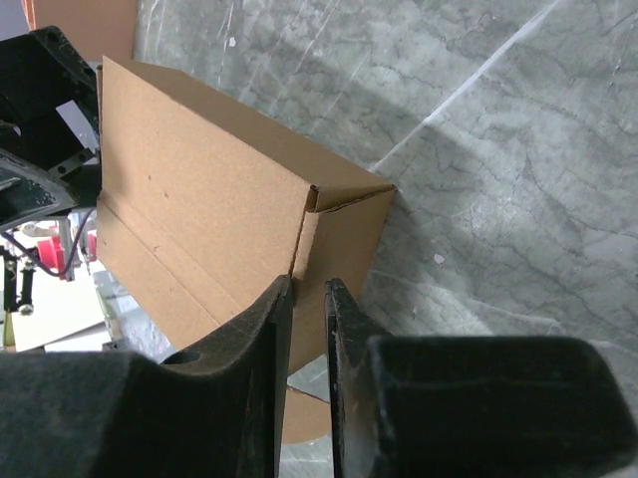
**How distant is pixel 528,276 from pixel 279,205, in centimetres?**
The distance is about 8.9 cm.

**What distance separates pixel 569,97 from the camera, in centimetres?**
Depth: 11.1 cm.

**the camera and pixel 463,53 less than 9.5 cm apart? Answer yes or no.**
No.

